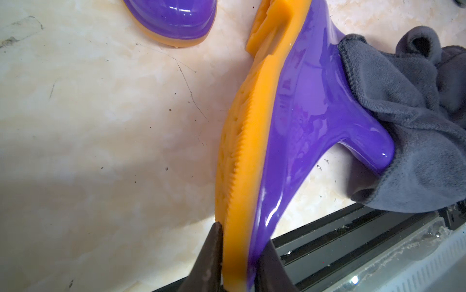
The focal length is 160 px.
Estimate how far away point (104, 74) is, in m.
0.13
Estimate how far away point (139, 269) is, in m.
0.12
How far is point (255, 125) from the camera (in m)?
0.07
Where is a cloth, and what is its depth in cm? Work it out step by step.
Position in the image: (410, 85)
Edges: (401, 39), (416, 212)
Apparent size = √((416 − 401)² + (212 − 39)²) = 174 px
True size ≈ 21.4 cm
Distance = focal length × true size ÷ apparent size = 160 × 21.4 ÷ 174 = 19.7 cm
